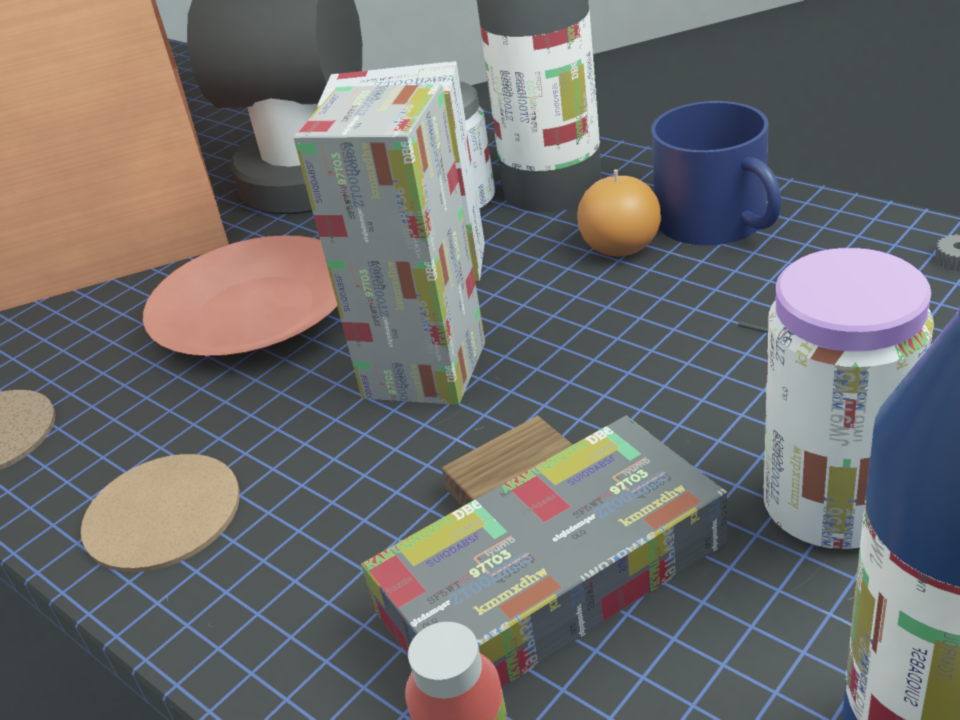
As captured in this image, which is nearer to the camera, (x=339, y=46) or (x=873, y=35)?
(x=339, y=46)

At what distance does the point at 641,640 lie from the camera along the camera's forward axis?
55.4 centimetres

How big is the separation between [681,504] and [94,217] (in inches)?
22.52

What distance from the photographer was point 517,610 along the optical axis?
528mm

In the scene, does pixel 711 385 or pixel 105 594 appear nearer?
pixel 105 594

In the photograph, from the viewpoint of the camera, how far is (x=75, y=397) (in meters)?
0.796

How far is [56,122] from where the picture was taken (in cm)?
84.4

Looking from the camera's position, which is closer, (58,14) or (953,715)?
(953,715)

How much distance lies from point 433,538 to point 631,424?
13.7 cm

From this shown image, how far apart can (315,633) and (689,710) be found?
0.669ft

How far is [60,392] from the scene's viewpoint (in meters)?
0.804

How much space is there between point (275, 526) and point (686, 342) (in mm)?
306

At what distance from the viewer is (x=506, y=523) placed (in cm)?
57.6

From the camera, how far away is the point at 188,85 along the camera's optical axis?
1.276 meters

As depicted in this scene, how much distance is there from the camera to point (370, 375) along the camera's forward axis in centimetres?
73.0

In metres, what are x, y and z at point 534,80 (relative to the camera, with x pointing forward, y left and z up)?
(0.847, -0.043, 0.220)

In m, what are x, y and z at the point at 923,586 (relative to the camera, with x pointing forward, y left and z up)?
(0.380, -0.157, -0.080)
